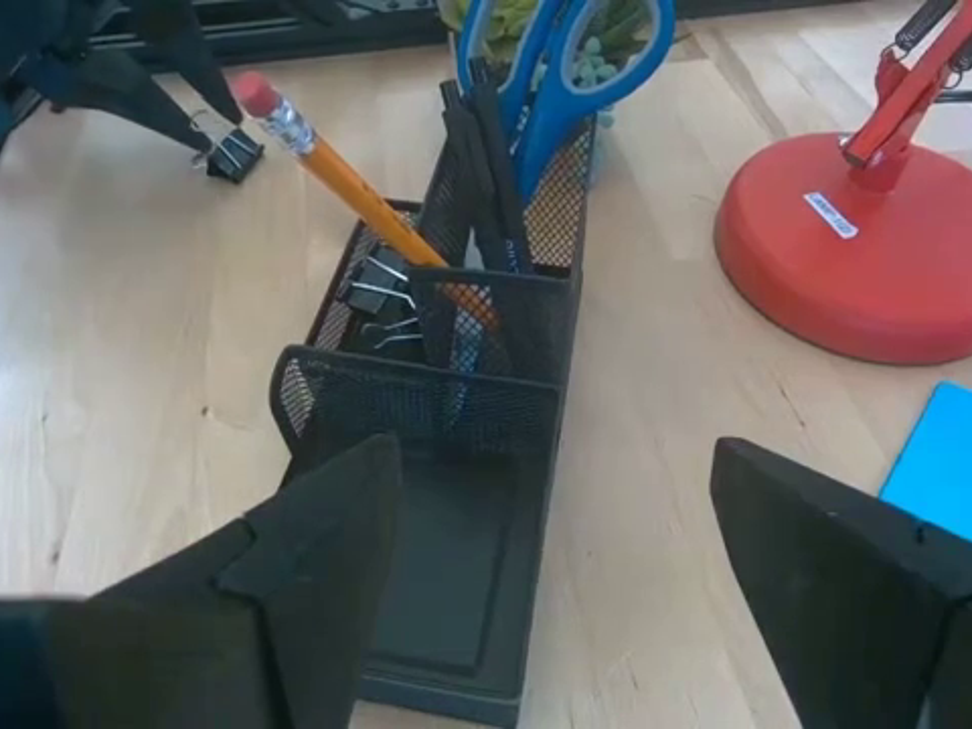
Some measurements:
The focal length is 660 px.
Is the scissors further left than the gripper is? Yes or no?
no
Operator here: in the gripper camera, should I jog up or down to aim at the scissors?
up
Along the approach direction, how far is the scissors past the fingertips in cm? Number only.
16
